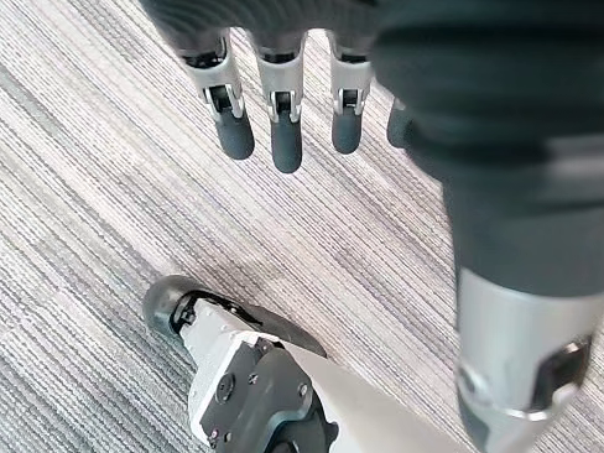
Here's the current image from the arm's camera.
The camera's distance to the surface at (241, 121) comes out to 16 centimeters.
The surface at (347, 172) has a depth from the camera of 48 centimeters.
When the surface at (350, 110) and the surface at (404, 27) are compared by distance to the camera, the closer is the surface at (404, 27).
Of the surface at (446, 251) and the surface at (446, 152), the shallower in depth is the surface at (446, 152).
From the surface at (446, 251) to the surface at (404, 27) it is 45 centimeters.
